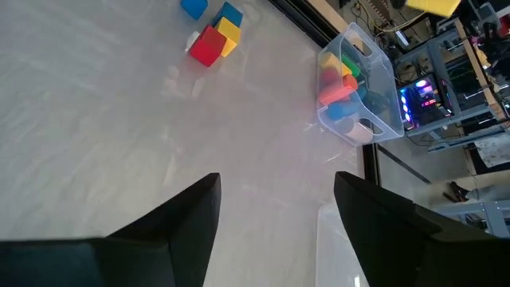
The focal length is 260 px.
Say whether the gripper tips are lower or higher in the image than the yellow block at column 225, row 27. lower
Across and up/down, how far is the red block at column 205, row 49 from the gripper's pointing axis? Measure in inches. 2.7 in to the left, 2.1 in up
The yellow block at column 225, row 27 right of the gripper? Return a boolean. false
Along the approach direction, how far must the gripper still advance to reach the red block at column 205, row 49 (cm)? approximately 22.5 cm
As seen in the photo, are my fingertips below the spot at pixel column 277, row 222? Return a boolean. false
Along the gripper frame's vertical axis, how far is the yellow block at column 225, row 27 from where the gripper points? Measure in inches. 3.1 in up
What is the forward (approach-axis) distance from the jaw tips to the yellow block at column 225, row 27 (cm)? approximately 25.5 cm
